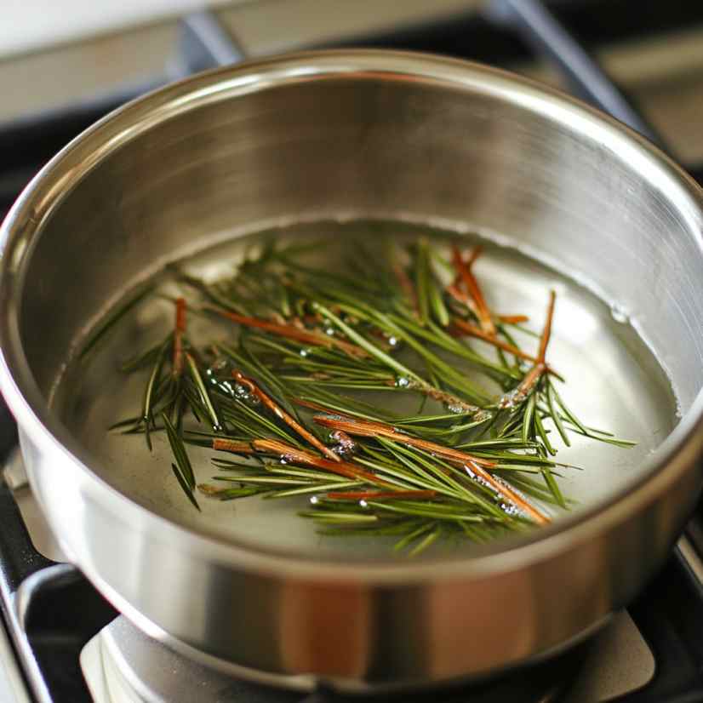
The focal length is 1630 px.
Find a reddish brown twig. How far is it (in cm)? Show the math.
Pixel: (437, 451)
Endpoints: (315, 415), (548, 519)
Apparent span = sqrt((548 - 315)^2 + (519 - 415)^2) = 255 px
Physical span ≈ 6.7 cm
Distance from the camera = focal length * physical span / apparent span = 1630 * 6.7 / 255 = 42.8 cm
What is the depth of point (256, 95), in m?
0.48
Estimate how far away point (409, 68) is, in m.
0.48
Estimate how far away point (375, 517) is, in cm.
41.1
